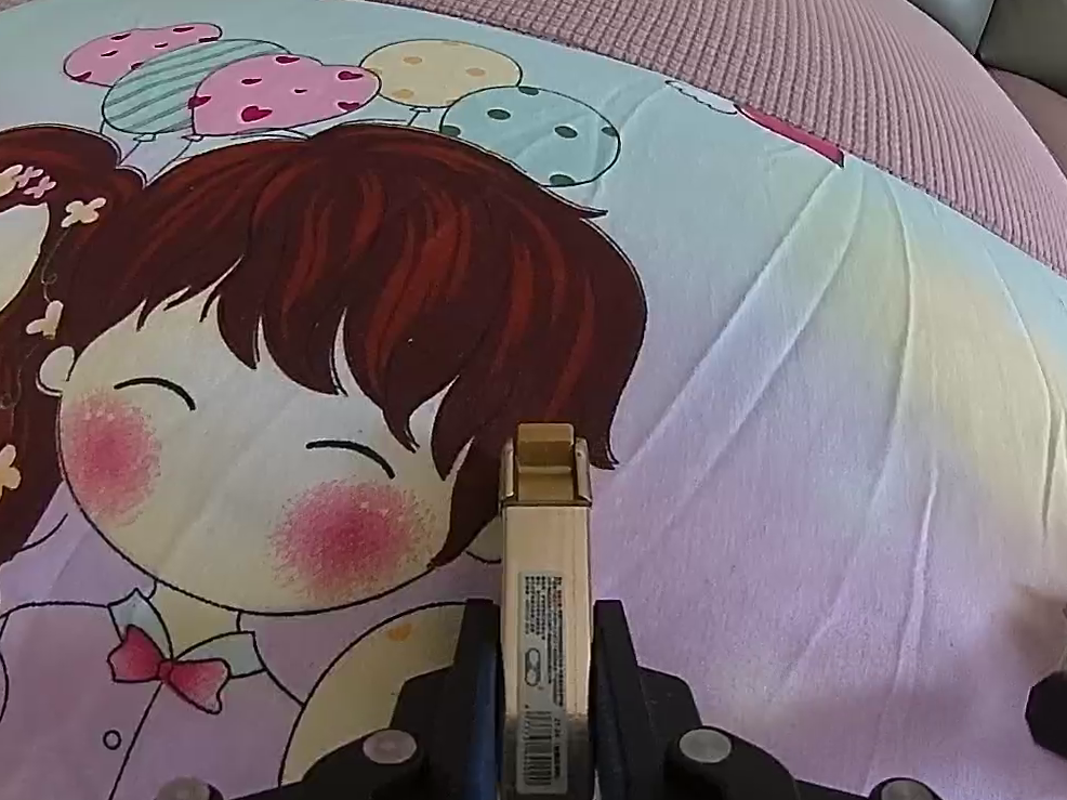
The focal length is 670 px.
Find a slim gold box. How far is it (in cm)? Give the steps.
Pixel: (544, 651)
Opposite edges: (501, 648), (591, 648)
Size in pixels = 591 - 501 = 90 px
Actual size ≈ 1.5 cm
Depth = focal length × actual size / size in pixels = 670 × 1.5 / 90 = 11.2 cm
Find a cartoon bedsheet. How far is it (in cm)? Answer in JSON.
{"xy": [864, 412], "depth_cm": 16.1}
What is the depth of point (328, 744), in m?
0.106
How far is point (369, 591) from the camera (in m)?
0.120
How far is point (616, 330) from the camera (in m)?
0.157
